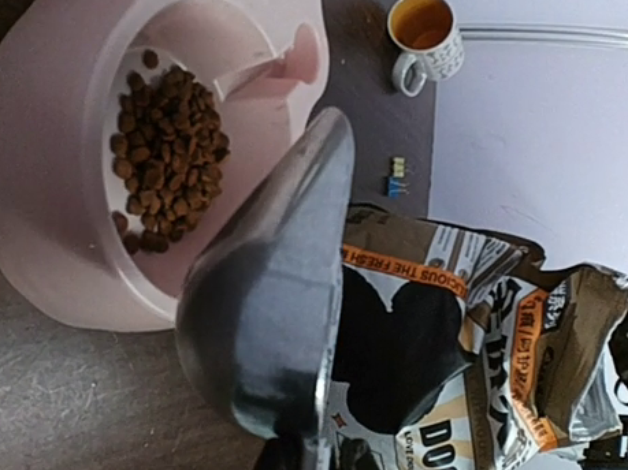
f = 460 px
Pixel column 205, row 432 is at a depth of 0.27 m.
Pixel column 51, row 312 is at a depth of 0.16 m.
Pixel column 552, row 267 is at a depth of 0.83 m.
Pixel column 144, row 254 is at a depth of 0.20 m.
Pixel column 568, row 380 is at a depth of 0.27 m.
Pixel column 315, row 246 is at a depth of 0.09 m.
